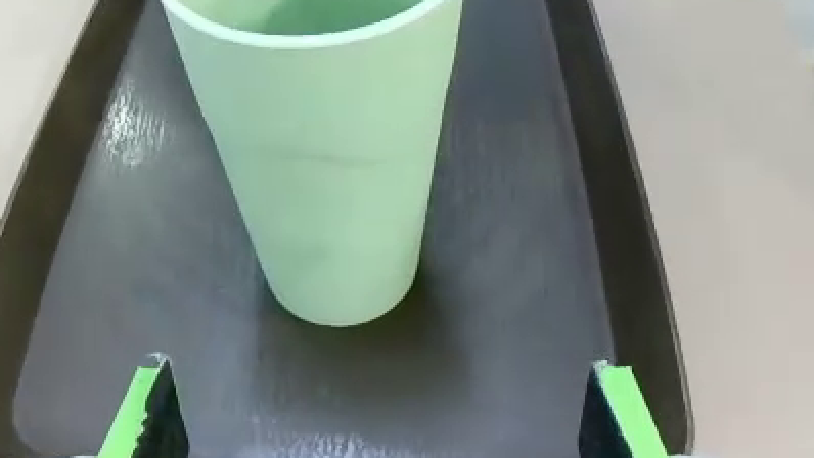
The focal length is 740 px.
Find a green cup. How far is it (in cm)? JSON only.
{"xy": [313, 101], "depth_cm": 18.2}
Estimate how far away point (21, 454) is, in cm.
26.0
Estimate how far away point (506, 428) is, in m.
0.268
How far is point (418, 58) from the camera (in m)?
0.184
